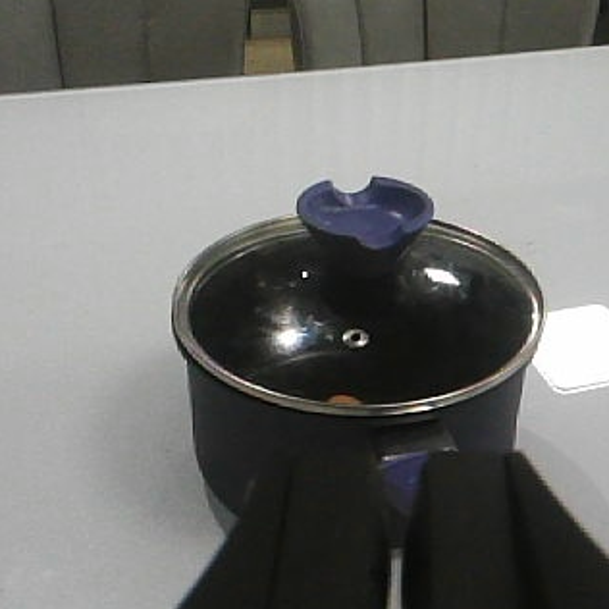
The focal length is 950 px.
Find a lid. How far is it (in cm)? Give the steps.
Location: (471, 307)
Opposite edges: (176, 333), (540, 293)
Size in pixels = √((540 - 176)² + (333 - 293)²) = 366 px
True size ≈ 16.6 cm
Distance from the camera = focal length · true size / size in pixels = 950 · 16.6 / 366 = 43.1 cm
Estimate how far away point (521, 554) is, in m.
0.10
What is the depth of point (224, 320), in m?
0.42
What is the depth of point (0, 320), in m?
0.57
